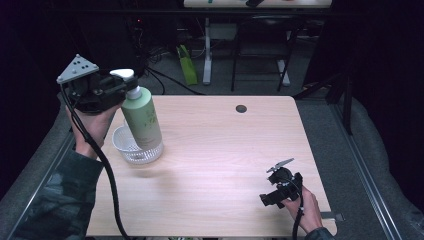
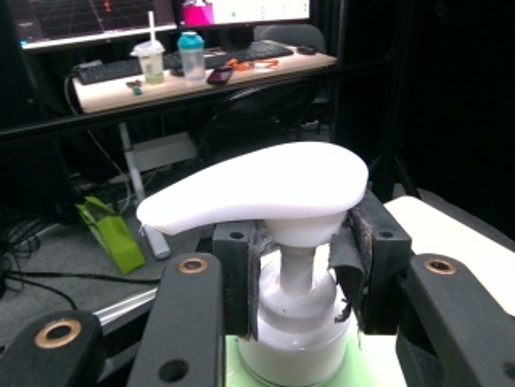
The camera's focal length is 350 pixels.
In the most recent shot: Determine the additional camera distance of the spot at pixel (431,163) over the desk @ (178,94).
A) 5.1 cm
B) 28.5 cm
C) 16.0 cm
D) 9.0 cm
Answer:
B
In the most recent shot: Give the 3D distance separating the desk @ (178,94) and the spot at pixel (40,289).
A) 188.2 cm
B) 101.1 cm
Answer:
B
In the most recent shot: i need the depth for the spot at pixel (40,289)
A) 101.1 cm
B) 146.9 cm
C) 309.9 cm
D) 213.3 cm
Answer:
B
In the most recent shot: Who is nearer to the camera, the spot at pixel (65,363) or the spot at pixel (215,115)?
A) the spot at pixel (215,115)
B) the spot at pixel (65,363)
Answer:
B
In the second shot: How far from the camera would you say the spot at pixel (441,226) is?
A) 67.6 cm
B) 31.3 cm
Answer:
A
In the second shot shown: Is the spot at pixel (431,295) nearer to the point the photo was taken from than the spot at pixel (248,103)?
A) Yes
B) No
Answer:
A
